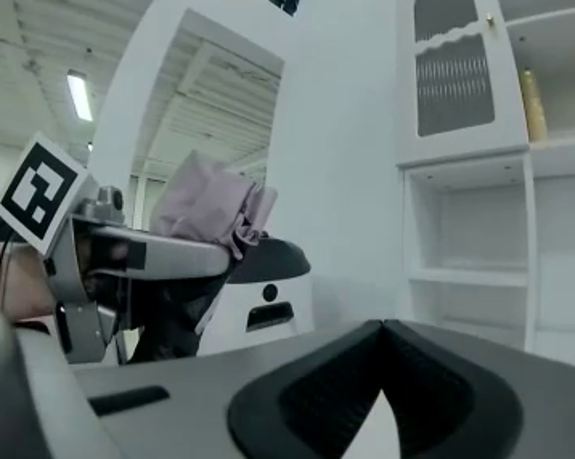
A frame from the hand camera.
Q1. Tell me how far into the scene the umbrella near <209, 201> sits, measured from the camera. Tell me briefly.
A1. 20.6 centimeters from the camera.

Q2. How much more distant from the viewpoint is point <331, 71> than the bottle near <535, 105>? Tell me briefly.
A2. Depth difference is 86.3 centimeters.

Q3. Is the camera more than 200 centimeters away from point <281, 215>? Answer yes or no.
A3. No

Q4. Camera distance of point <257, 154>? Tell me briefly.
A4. I'd estimate 442.2 centimeters.

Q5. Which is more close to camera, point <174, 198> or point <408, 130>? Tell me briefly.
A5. Point <174, 198> is nearer.

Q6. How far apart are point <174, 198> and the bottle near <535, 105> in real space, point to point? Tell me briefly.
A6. The distance is about 65.8 centimeters.

